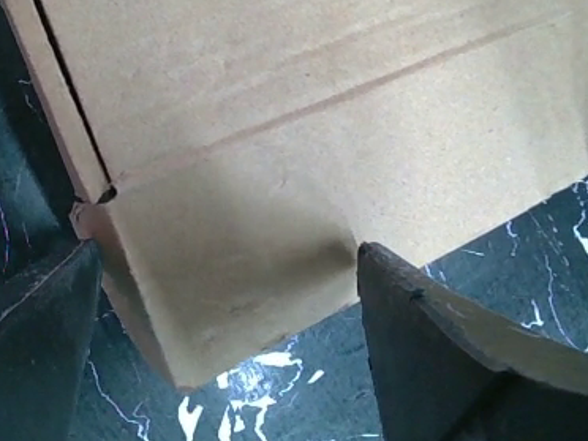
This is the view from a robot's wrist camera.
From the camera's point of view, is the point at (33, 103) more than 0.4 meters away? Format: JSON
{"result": false}
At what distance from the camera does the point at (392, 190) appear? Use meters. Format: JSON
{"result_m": 0.158}
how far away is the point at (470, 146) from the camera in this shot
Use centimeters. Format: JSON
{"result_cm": 16.7}
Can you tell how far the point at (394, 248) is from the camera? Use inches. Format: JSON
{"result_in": 6.3}
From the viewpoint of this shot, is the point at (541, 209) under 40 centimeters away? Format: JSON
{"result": true}
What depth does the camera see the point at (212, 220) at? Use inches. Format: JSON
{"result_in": 5.5}
